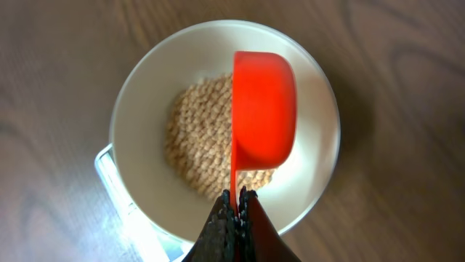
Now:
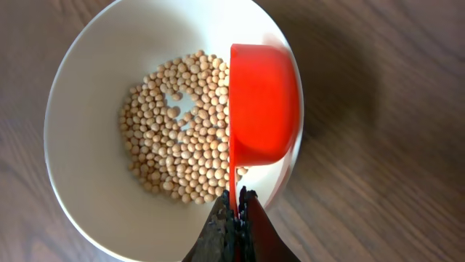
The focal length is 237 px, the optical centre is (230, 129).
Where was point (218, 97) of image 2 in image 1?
hidden
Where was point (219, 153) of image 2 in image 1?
hidden
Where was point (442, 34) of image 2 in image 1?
[424, 112]
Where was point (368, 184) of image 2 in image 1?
[349, 214]
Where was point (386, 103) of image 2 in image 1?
[375, 154]
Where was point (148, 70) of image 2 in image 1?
[194, 84]
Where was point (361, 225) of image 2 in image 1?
[337, 245]
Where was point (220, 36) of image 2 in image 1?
hidden
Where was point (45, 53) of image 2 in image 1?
[80, 32]
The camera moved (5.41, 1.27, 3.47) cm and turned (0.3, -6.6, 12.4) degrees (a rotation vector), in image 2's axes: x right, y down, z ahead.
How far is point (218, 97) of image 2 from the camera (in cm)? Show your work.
In image 1: hidden, so can't triangulate
Estimated depth ≈ 19.9 cm
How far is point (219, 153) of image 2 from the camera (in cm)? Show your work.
In image 1: hidden, so can't triangulate
Estimated depth ≈ 19.0 cm
